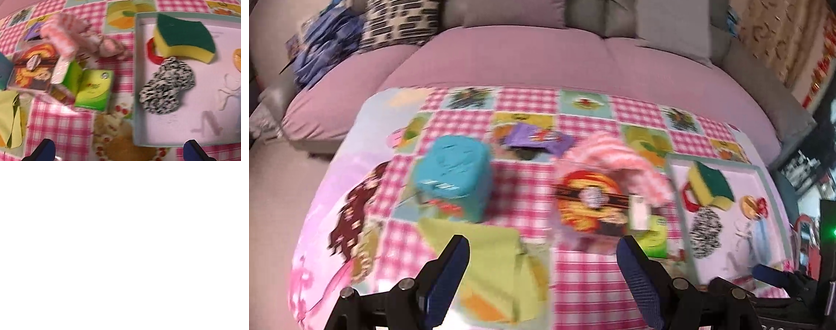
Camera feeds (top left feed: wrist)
### What's the actual width across the green pack at <94, 91>? Roughly is fine.
0.05 meters.

### Need the farther of the printed box at <32, 71> and the pink striped cloth at <65, 36> from the camera.
The printed box.

